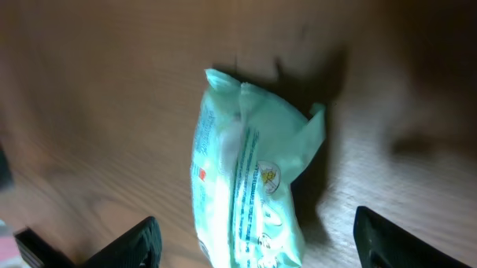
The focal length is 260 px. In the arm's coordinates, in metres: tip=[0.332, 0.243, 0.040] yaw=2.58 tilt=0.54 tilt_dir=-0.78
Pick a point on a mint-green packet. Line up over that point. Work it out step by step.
Mint-green packet: pixel (257, 141)
Spot straight below the gripper: (262, 219)
Offset right in the picture: about -0.005 m
Offset up in the picture: about 0.031 m
Picture right, in the arm's axes = (cos(yaw), sin(yaw)) = (cos(2.58), sin(2.58)) = (-0.846, 0.533)
Picture up, in the arm's axes = (-sin(yaw), cos(yaw)) = (-0.533, -0.846)
Move = offset right * picture right + offset up * picture up = -0.005 * (-0.846, 0.533) + 0.031 * (-0.533, -0.846) = (-0.012, -0.029) m
Target = tip + move = (0.332, 0.243) + (-0.012, -0.029) = (0.320, 0.214) m
Distance to move = sqrt((-0.012)^2 + (-0.029)^2) = 0.031 m
Lined up before the move (within 0.02 m)? 0.031 >= 0.02, so no
